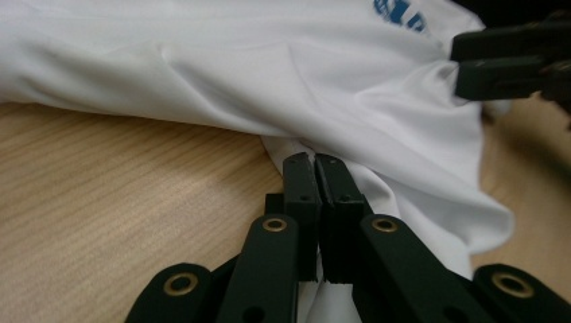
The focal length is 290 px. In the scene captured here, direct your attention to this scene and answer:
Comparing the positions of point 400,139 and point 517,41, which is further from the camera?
point 517,41

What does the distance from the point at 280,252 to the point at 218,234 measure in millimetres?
40

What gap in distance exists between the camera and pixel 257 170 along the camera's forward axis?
0.377ft

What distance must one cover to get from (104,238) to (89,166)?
0.94 inches

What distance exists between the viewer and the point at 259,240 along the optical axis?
0.214 ft

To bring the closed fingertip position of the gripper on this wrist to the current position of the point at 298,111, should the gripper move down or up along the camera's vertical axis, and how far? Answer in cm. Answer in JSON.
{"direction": "up", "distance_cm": 2.4}

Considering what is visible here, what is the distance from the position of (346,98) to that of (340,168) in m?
0.064

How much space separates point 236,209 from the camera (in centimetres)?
10.3

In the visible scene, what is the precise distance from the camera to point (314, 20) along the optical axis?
14.9cm

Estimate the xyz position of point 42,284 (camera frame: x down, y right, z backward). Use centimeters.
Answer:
(3.0, -6.0, -7.2)

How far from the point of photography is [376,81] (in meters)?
0.166

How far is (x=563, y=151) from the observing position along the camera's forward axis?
250 millimetres

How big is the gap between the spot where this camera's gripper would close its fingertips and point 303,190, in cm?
3.3

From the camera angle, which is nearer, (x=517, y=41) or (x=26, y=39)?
(x=26, y=39)

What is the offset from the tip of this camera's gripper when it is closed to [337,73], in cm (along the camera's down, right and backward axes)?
(-5.1, 1.6, -3.1)

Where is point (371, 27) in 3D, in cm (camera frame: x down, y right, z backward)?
(-7.7, 4.9, -16.8)

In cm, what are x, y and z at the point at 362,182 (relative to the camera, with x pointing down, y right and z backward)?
(0.7, 2.7, -10.4)

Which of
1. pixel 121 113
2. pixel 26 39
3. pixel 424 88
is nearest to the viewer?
pixel 26 39

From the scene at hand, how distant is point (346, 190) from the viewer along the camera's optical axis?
0.268ft

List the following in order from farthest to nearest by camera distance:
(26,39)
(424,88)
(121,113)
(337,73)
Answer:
(424,88)
(337,73)
(121,113)
(26,39)

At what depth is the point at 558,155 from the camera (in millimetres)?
242

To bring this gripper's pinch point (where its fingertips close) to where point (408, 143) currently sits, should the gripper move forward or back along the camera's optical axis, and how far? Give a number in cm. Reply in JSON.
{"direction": "forward", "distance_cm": 3.9}

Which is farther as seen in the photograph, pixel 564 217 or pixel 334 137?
pixel 564 217

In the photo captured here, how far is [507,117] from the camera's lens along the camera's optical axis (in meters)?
0.239

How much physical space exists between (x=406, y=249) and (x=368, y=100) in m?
0.109

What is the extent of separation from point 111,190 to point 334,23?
133mm

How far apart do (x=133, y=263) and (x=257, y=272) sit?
0.152 feet
